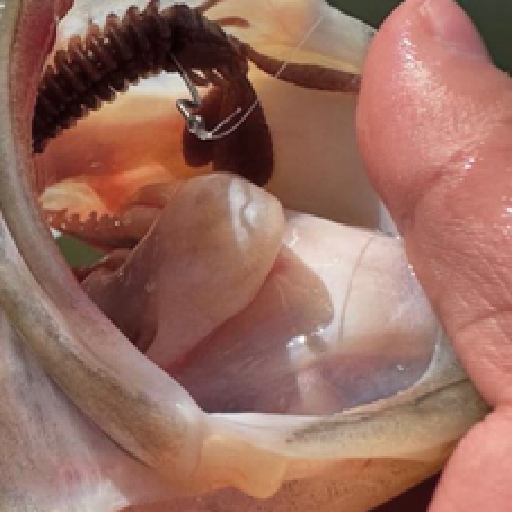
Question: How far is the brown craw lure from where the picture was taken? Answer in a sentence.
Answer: It's about 0.277 m away.

